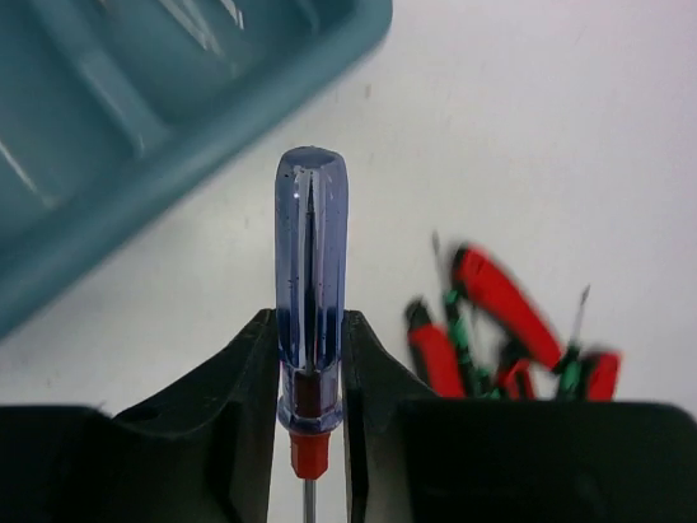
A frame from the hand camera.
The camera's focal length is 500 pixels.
For this photo, is the surface at (599, 248) or the surface at (61, 280) closer to the camera? -> The surface at (61, 280).
For this photo, is the surface at (237, 24) or the surface at (625, 118) closer to the camera? -> The surface at (237, 24).
For this photo, is the surface at (441, 331) or the surface at (70, 294) closer to the camera? -> The surface at (70, 294).
How far from the surface at (237, 24) is the surface at (61, 280)? -> 7.1 inches.
